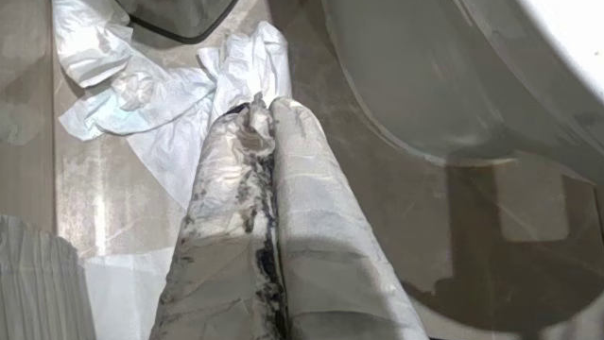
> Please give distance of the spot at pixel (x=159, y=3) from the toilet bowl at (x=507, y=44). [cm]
42.3 cm
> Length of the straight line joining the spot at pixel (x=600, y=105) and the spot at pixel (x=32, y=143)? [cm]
50.6 cm
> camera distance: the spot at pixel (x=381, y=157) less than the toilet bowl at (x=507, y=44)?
nope
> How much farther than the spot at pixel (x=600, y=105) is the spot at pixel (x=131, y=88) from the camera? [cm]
39.3 cm
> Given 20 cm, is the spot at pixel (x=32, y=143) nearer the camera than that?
nope
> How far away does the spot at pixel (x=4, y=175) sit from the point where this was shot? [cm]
50.4 cm
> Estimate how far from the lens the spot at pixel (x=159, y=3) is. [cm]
64.6 cm
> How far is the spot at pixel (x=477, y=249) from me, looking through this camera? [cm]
71.2 cm
